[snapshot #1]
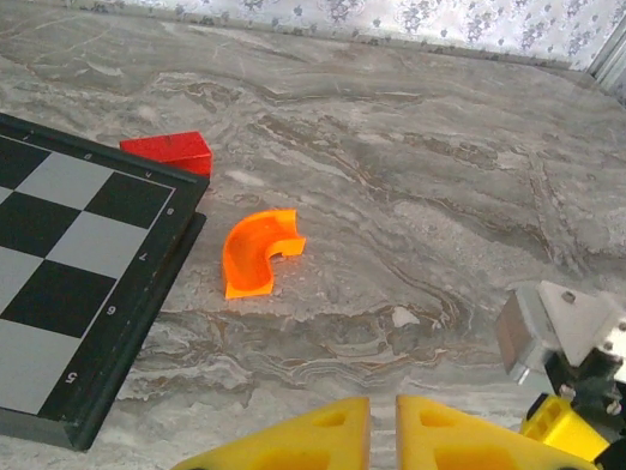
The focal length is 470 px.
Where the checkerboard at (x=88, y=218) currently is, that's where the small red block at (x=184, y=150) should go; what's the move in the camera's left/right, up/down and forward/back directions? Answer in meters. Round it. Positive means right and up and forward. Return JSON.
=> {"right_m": -0.03, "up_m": -0.06, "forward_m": -0.08}
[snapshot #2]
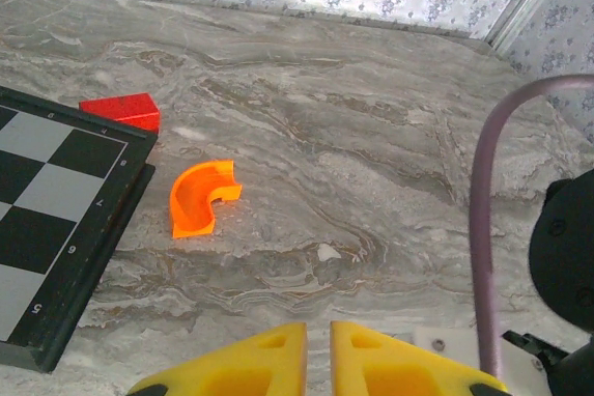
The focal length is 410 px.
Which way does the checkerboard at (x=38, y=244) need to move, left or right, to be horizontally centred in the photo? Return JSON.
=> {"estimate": "right"}
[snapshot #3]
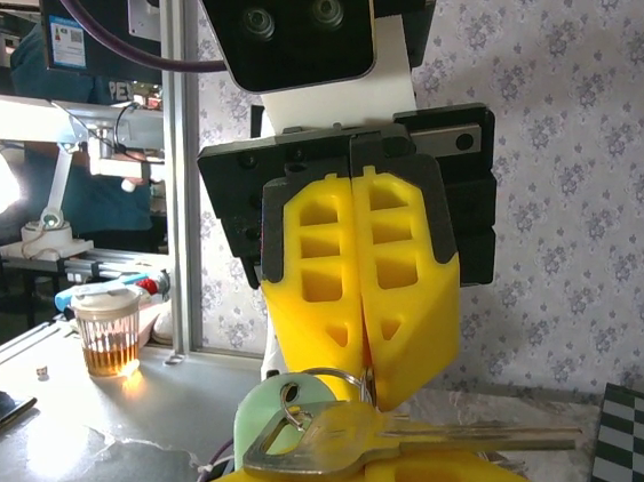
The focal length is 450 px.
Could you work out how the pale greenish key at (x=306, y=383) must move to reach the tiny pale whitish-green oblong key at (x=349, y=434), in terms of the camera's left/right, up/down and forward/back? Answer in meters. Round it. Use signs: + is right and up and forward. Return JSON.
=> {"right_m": 0.01, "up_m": 0.00, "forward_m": -0.03}
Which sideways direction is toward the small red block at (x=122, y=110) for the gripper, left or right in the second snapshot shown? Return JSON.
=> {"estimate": "left"}
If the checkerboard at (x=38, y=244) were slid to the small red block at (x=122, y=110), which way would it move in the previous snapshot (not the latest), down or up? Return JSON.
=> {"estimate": "up"}
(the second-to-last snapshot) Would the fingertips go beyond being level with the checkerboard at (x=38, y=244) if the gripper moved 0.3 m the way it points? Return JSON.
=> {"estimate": true}
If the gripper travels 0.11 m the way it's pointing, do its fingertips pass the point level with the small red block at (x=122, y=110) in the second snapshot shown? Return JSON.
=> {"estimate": false}
